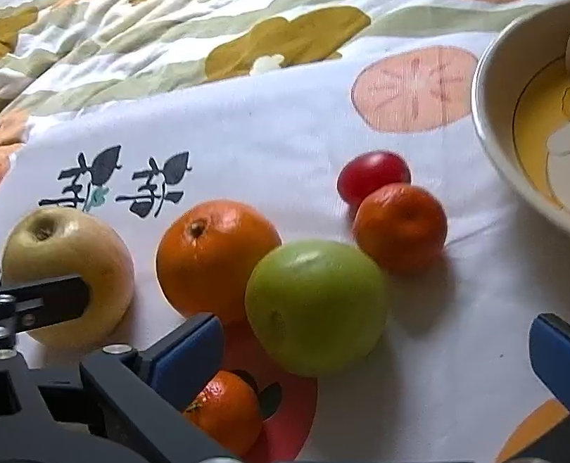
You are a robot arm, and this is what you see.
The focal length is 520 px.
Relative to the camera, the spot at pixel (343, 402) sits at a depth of 0.203 meters.
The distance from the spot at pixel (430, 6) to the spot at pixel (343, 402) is 0.622 meters.
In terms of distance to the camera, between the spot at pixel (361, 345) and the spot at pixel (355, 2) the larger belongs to the spot at pixel (355, 2).
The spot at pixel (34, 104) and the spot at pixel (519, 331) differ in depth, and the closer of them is the spot at pixel (519, 331).
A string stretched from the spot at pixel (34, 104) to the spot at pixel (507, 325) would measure 0.988 meters.
